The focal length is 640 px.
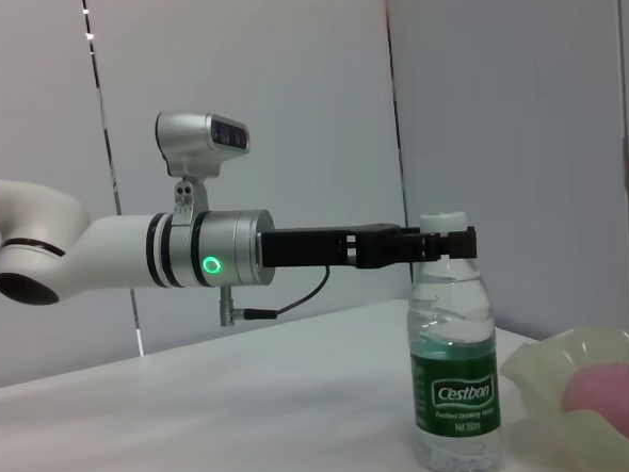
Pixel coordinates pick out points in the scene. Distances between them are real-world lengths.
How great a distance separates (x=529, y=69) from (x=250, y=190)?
1.256 feet

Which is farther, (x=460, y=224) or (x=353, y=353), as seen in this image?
(x=353, y=353)

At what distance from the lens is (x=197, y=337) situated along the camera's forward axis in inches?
34.14

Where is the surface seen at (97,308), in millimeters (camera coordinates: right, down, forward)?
(-274, 92, 819)

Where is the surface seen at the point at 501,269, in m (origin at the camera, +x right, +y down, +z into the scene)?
(0.223, 0.040, 0.773)

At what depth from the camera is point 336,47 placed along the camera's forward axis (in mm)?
892

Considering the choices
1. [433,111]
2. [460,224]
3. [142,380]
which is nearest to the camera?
[460,224]

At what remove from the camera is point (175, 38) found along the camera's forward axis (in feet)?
2.68

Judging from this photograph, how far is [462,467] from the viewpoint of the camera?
43.5 centimetres

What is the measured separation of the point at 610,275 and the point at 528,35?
25.6 centimetres

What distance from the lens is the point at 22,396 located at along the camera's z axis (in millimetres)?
719

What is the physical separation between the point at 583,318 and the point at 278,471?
36.0 centimetres

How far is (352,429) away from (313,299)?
0.39m

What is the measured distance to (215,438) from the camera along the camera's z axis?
55.3 cm

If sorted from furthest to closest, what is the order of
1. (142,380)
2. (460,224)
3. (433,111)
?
(433,111) → (142,380) → (460,224)

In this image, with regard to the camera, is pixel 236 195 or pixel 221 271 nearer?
pixel 221 271

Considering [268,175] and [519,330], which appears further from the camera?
[268,175]

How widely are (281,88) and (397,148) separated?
19.1cm

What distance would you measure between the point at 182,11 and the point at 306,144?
0.757 ft

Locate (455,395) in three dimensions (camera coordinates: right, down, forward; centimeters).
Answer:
(9.3, 10.6, 42.8)

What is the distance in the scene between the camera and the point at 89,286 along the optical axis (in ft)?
1.70

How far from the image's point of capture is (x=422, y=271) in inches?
17.44

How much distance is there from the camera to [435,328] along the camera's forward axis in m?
0.43
